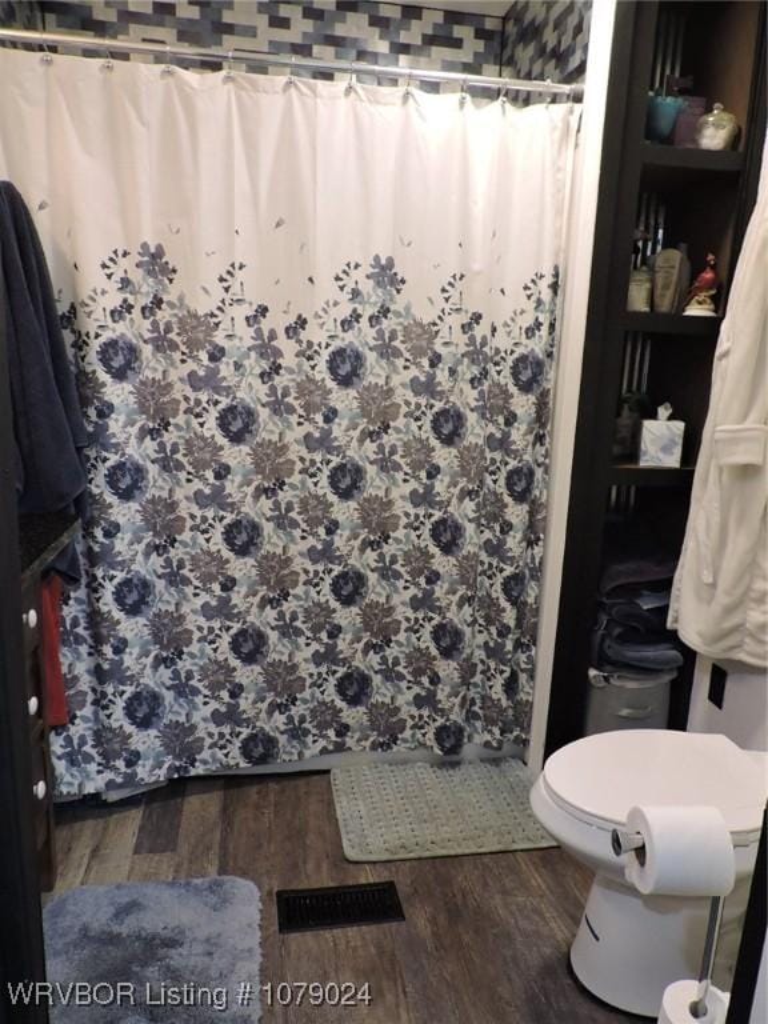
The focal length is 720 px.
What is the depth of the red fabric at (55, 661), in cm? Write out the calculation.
Edge pixels: (51, 574), (56, 728)
True size ≈ 36.8 cm
Apparent size = √((56 − 51)² + (728 − 574)²) = 154 px
Depth = focal length × true size / apparent size = 720 × 36.8 / 154 = 172.1 cm
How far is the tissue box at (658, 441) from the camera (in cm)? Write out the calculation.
Edge pixels: (661, 420), (661, 468)
True size ≈ 13.3 cm
Apparent size = 468 − 420 = 48 px
Depth = focal length × true size / apparent size = 720 × 13.3 / 48 = 199.5 cm
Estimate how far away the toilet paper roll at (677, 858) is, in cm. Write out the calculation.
Edge pixels: (623, 855), (735, 855)
True size ≈ 16.4 cm
Apparent size = 735 − 623 = 112 px
Depth = focal length × true size / apparent size = 720 × 16.4 / 112 = 105.4 cm
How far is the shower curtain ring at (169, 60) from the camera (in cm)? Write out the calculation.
Edge pixels: (170, 45), (167, 74)
True size ≈ 7.2 cm
Apparent size = √((170 − 167)² + (74 − 45)²) = 29 px
Depth = focal length × true size / apparent size = 720 × 7.2 / 29 = 178.8 cm
